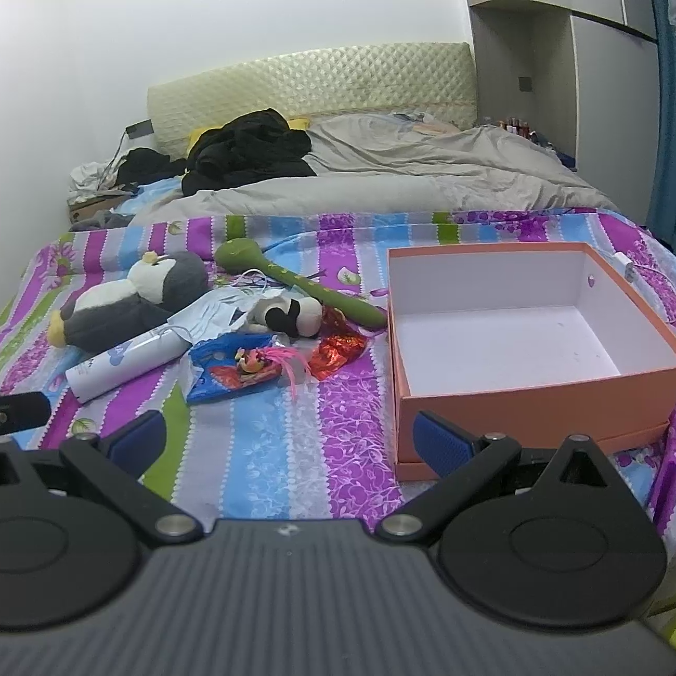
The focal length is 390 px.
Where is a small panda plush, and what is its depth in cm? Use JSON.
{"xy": [297, 317], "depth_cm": 55.8}
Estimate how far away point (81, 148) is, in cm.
183.5
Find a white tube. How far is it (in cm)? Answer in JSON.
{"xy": [155, 348], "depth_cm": 58.1}
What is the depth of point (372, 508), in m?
0.335
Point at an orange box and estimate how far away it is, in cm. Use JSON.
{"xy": [531, 341], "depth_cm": 48.3}
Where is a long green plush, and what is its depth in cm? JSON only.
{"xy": [238, 254], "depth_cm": 79.5}
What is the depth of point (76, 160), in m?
1.798
